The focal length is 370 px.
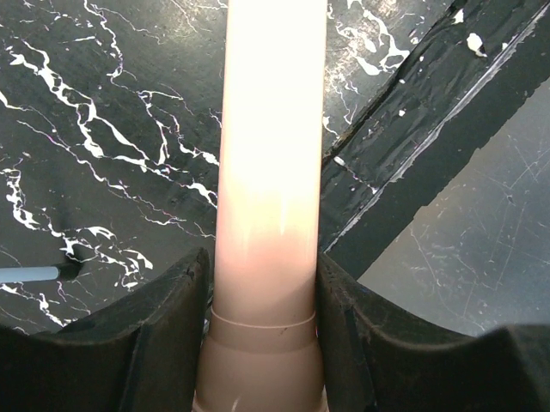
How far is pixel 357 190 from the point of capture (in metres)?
0.40

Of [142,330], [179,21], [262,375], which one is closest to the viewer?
[142,330]

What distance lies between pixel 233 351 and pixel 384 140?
0.32 m

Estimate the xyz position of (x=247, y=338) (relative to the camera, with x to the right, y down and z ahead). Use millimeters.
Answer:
(-8, 38, 107)

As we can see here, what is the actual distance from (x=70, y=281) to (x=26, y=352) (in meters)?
0.42

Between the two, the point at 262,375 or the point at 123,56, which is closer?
the point at 262,375

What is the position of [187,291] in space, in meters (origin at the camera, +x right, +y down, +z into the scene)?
(-0.024, 0.024, 0.103)

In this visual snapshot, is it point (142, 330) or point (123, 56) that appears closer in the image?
point (142, 330)

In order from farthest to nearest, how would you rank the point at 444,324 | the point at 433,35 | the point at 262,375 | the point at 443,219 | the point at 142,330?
the point at 444,324 > the point at 443,219 > the point at 433,35 > the point at 262,375 > the point at 142,330

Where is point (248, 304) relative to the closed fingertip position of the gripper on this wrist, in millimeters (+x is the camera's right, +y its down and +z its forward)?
(-2, 10, -41)

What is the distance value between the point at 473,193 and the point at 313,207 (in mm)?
368

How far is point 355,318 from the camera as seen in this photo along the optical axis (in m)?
0.08

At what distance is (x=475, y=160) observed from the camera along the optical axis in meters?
0.40

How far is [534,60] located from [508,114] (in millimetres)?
54

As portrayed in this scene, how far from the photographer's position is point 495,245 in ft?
1.46

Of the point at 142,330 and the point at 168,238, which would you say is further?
the point at 168,238

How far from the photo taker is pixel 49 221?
37.3 cm

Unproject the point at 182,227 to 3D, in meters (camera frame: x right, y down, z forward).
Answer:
(-0.098, 0.022, 0.391)

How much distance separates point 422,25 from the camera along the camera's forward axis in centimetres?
34.5

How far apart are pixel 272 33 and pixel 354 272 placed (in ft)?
1.20

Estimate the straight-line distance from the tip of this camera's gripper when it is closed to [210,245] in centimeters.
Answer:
26.4

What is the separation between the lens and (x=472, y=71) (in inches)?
14.41

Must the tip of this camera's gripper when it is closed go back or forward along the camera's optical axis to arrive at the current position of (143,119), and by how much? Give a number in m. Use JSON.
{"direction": "forward", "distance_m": 0.198}

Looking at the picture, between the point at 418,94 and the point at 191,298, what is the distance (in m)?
0.34

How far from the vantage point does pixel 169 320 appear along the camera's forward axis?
8.5cm

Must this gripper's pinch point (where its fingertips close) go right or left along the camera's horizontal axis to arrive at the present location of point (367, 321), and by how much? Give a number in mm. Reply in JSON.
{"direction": "right", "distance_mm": 25}

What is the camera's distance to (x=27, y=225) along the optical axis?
1.219 ft
